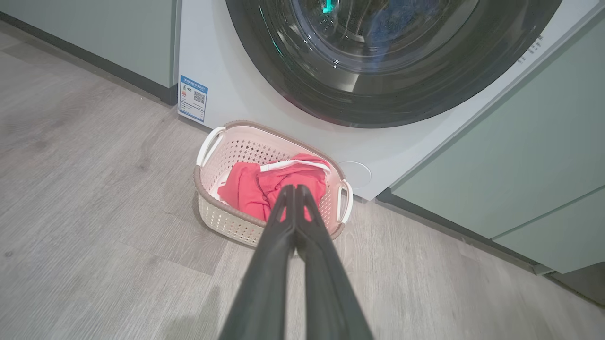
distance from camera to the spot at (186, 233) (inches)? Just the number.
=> 19
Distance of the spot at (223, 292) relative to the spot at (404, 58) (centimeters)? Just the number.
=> 57
